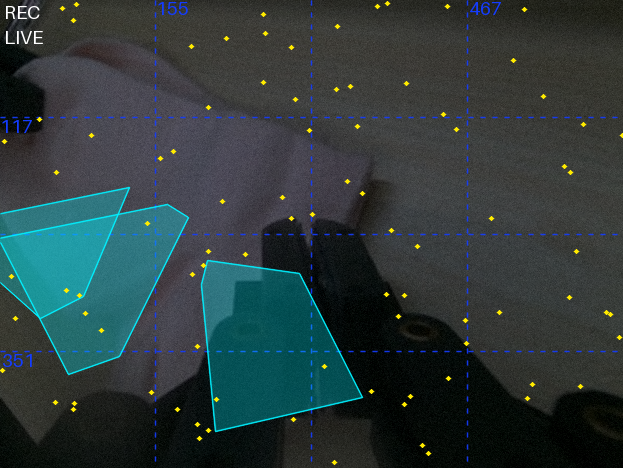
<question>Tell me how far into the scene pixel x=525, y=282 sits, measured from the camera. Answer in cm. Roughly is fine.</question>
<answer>~10 cm</answer>
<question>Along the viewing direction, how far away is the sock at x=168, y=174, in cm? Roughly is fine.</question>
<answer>~15 cm</answer>
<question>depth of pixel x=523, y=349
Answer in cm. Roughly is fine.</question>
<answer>~10 cm</answer>
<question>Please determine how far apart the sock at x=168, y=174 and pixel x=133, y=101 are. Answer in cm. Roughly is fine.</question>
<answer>~4 cm</answer>
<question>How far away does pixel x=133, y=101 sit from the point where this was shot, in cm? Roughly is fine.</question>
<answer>~17 cm</answer>
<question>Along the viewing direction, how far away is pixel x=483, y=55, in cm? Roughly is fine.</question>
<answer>~12 cm</answer>
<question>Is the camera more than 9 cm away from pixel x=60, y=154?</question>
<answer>yes</answer>
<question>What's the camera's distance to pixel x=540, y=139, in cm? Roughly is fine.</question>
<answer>~11 cm</answer>
